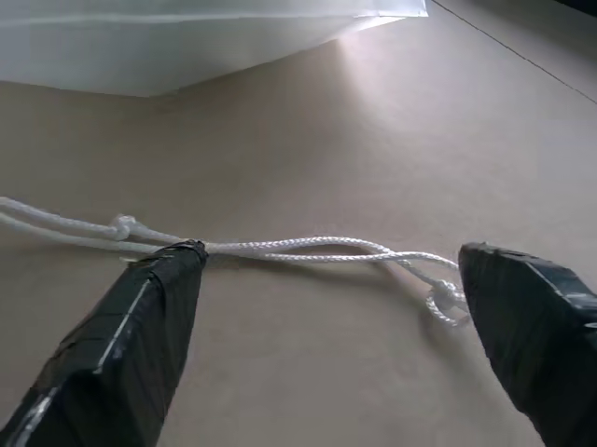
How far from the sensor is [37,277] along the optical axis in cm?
11.9

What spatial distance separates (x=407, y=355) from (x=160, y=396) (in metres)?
0.079

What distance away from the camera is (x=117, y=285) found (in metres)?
0.069

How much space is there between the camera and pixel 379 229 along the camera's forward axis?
0.469ft

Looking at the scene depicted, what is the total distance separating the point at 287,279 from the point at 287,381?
0.110ft

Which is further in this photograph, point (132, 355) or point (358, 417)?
point (358, 417)

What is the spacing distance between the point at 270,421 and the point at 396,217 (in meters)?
0.087

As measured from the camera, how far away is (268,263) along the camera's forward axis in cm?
13.3

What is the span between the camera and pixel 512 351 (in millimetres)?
75

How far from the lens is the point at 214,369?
11.0 cm

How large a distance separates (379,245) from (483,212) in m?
0.052

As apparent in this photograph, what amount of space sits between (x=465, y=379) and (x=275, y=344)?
0.198ft

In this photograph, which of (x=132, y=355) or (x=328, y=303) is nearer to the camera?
(x=132, y=355)

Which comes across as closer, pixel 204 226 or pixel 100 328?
pixel 100 328

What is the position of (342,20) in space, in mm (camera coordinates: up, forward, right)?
(116, 208, 28)

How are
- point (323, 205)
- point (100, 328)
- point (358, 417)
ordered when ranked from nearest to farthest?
point (100, 328)
point (358, 417)
point (323, 205)

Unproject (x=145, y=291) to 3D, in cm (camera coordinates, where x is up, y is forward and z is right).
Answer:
(-1.2, 6.7, -2.7)

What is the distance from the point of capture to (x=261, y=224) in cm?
14.0

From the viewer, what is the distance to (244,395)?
0.352 ft

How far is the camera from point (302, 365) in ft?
0.374

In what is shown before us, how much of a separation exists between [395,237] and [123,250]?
99 millimetres

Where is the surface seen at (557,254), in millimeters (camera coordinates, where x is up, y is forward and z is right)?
(-13, 145, 105)

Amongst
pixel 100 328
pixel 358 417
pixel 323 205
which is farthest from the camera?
pixel 323 205
